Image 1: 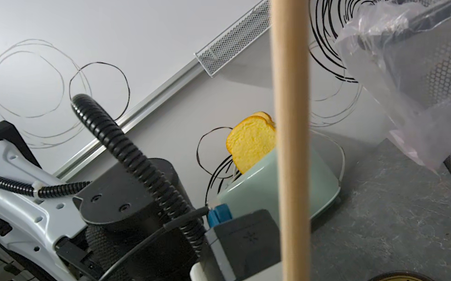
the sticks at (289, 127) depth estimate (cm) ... 4.6
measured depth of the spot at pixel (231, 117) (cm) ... 74.9
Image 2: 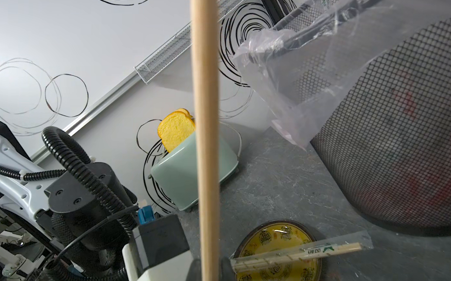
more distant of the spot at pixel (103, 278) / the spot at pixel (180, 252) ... spot at pixel (103, 278)
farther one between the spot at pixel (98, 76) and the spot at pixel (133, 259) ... spot at pixel (98, 76)
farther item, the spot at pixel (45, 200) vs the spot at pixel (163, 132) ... spot at pixel (163, 132)
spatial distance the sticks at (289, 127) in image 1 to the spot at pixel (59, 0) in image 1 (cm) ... 79.2
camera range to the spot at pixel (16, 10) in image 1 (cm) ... 72.7
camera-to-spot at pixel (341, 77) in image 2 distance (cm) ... 18.6
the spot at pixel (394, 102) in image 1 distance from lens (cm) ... 22.5
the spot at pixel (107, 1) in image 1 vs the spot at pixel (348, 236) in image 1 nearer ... spot at pixel (348, 236) in image 1
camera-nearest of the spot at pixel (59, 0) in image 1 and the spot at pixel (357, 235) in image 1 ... spot at pixel (357, 235) in image 1
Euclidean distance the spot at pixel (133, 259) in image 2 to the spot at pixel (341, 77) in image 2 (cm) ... 20.5
